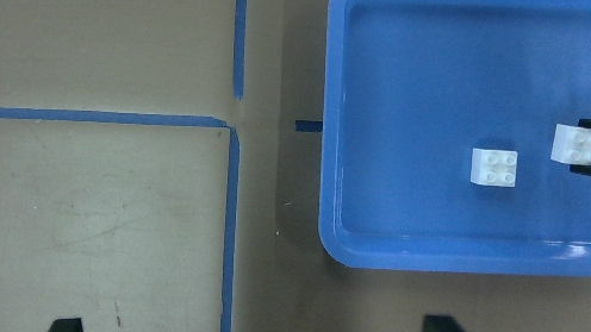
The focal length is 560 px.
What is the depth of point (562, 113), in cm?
50.8
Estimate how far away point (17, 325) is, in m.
0.539
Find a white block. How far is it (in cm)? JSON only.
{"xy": [493, 167], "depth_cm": 49.7}
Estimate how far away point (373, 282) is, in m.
0.533
